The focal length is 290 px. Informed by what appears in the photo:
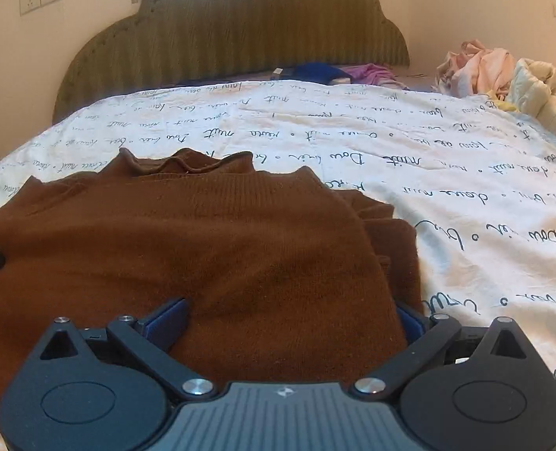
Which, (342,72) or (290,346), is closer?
(290,346)

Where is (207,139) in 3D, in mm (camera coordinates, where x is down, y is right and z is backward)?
(-109, -89, -353)

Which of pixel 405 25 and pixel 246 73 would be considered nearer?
pixel 246 73

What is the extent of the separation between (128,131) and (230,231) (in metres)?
0.346

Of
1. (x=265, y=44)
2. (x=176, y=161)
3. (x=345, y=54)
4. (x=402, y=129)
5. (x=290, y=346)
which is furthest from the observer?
(x=345, y=54)

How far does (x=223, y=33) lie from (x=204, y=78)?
8.22 inches

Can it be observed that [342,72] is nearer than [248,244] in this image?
No

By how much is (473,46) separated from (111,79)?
126.3 centimetres

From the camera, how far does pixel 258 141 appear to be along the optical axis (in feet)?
1.122

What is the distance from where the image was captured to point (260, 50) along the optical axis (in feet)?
3.671

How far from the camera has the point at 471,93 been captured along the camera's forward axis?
0.563 meters

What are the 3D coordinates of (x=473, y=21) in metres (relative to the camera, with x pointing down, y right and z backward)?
(-1.304, 1.217, -1.200)

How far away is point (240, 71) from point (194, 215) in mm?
1134

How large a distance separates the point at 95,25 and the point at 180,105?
0.729 meters

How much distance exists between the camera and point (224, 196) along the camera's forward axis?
0.216m

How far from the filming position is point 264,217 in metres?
0.186

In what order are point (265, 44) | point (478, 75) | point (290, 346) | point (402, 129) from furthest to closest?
point (265, 44) → point (478, 75) → point (402, 129) → point (290, 346)

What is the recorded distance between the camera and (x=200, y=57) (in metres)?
0.989

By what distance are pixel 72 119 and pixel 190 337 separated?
1.992ft

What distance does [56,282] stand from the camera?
15.3 cm

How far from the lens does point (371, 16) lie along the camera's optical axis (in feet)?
4.444

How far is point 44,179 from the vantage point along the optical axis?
30.7 cm

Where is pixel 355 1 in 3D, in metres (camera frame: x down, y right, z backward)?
(-1.251, 0.419, -1.244)
